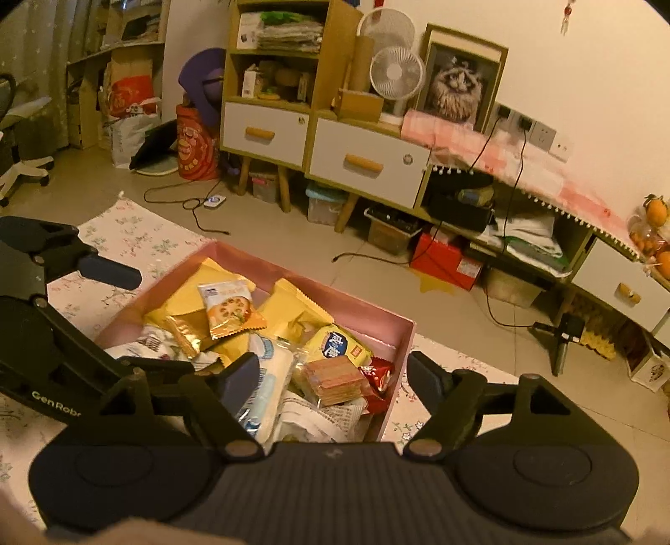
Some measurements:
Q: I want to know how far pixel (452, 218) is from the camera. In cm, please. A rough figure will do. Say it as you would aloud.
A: eighty-eight centimetres
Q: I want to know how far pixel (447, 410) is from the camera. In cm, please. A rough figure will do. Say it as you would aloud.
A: seven centimetres
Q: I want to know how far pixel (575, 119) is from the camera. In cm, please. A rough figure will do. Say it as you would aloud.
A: seventy-three centimetres
